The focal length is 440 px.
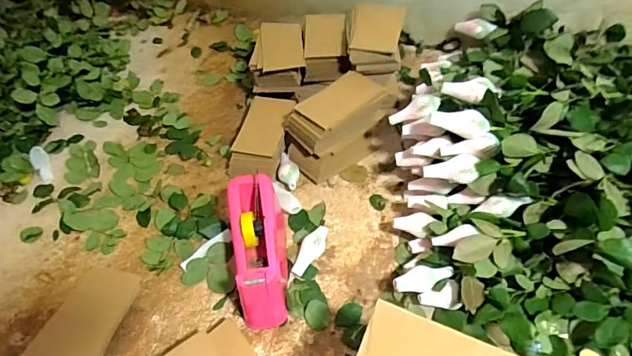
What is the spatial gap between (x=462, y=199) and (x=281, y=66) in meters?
0.401

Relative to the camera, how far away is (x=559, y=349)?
56.0 centimetres

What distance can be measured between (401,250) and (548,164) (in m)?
0.241

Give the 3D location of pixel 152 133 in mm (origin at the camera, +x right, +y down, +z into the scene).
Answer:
(-325, -88, 869)

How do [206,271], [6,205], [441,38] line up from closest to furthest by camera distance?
[206,271], [6,205], [441,38]

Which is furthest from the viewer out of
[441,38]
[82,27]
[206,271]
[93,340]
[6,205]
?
[82,27]

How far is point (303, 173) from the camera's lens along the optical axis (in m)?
0.773

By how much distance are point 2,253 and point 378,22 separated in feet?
2.434

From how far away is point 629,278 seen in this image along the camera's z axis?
568 millimetres

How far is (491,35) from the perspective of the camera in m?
0.869

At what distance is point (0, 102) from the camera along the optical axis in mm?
872

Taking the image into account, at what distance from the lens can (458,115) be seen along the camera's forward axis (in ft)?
1.978

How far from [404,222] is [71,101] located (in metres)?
0.735

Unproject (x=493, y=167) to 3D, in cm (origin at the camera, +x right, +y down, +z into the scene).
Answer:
(24.2, -1.4, 59.4)

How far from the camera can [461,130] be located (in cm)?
60.1

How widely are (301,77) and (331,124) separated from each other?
0.197 meters

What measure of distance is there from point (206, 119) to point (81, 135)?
0.255 meters

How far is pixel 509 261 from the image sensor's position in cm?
59.8

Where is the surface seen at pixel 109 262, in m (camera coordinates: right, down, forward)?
(-0.328, 0.134, 0.693)

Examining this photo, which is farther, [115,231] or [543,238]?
[115,231]

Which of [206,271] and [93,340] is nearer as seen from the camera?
[93,340]

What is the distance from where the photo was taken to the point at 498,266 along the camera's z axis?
1.953 ft
